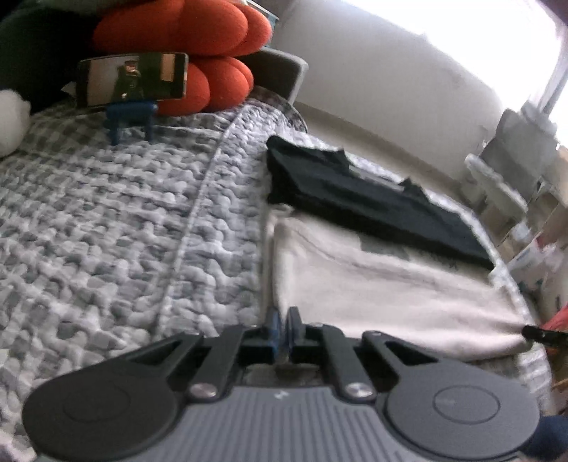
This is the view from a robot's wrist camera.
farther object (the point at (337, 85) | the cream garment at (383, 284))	the point at (337, 85)
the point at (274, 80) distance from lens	57.9 cm
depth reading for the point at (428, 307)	22.4 cm
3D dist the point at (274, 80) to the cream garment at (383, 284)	59.1 cm
